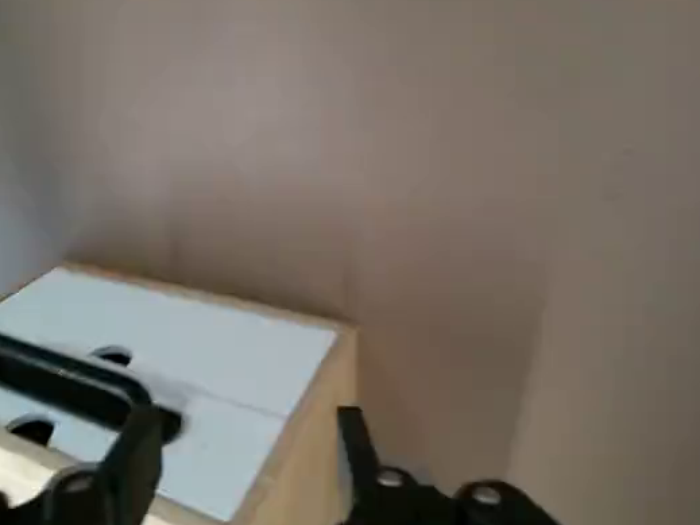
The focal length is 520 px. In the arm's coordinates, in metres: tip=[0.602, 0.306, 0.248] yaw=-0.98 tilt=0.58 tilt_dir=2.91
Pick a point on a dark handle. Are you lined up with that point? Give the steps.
Dark handle: pixel (61, 370)
Spot straight below the gripper: (425, 163)
Gap right in the image ≈ -0.201 m
Gap up in the image ≈ -0.127 m
Image right, in the arm's axes = (cos(yaw), sin(yaw)) = (cos(-0.98), sin(-0.98)) = (0.557, -0.830)
Image up, in the arm's axes = (-sin(yaw), cos(yaw)) = (0.830, 0.557)
Move = gap right · image right + gap up · image up = -0.201 · (0.557, -0.830) + (-0.127) · (0.830, 0.557) = (-0.217, 0.096) m
Goal = tip + move = (0.602, 0.306) + (-0.217, 0.096) = (0.385, 0.402) m
Distance to move = √((-0.217)² + 0.096²) = 0.237 m
Lined up (within 0.02 m)? 0.237 ≥ 0.02, so no
